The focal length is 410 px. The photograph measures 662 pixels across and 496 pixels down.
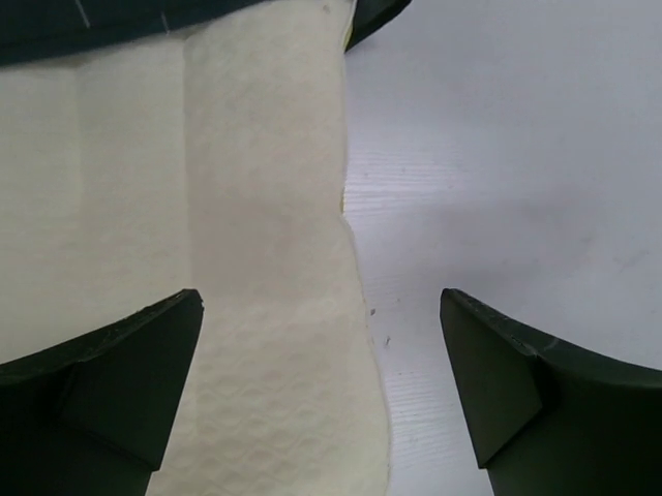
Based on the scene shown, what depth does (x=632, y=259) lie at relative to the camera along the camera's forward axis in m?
0.387

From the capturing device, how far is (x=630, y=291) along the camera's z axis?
38.6 centimetres

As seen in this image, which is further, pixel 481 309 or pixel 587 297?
pixel 587 297

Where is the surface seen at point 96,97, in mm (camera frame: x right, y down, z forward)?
(-169, -111, 285)

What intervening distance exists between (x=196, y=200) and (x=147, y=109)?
0.075 metres

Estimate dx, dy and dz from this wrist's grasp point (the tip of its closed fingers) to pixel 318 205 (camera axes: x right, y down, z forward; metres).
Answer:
(-0.006, -0.053, 0.161)

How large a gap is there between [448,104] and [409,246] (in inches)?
5.01

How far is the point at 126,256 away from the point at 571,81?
0.414 metres

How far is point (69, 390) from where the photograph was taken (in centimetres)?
7.8

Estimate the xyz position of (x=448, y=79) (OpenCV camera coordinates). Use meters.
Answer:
(0.098, -0.150, 0.346)

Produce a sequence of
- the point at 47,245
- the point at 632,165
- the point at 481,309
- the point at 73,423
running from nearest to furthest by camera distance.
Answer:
the point at 73,423, the point at 481,309, the point at 47,245, the point at 632,165

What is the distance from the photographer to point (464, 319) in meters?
0.123

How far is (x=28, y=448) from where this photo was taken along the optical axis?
67mm

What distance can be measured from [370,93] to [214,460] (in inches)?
12.07

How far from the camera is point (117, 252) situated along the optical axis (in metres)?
0.286

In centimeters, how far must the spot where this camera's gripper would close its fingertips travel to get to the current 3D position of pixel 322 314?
17.0

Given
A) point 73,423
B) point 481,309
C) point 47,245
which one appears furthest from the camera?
point 47,245

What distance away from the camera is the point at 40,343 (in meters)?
0.275

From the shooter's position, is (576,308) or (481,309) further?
(576,308)

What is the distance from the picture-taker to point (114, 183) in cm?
28.7

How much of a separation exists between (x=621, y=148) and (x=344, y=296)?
30.8cm

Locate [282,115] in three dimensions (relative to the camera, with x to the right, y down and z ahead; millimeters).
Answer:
(-38, -103, 300)

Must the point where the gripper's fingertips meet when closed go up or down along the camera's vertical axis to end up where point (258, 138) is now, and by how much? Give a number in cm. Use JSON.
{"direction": "up", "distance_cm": 10.1}

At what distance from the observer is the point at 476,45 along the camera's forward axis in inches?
13.87

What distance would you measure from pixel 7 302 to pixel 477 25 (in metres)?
0.427

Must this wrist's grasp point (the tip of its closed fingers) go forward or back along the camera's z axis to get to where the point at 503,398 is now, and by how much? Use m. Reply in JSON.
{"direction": "back", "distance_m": 0.053}

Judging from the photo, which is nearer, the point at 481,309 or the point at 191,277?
the point at 481,309
